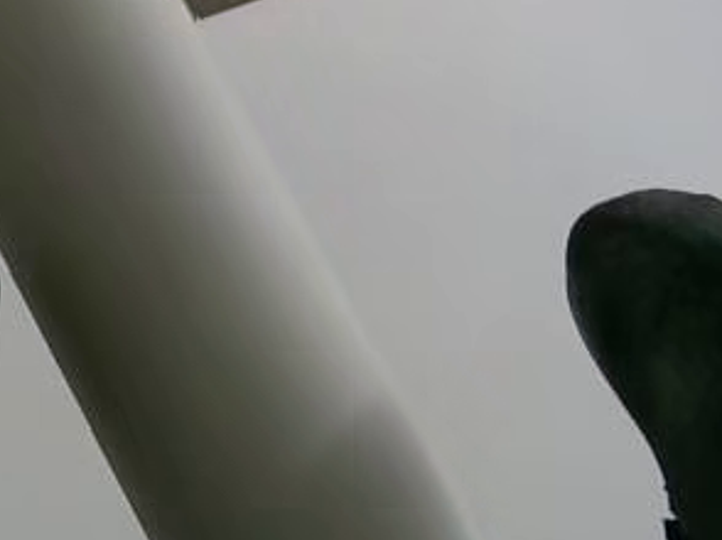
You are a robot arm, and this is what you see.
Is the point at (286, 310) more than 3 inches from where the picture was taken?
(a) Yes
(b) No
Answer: (a) Yes
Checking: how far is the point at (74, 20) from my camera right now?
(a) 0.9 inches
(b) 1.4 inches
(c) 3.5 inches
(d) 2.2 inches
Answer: (c) 3.5 inches
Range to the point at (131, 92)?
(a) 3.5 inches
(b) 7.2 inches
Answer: (a) 3.5 inches
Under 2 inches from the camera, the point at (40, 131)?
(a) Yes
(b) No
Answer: (b) No
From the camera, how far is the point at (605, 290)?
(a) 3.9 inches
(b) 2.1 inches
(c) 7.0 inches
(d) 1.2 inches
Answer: (a) 3.9 inches
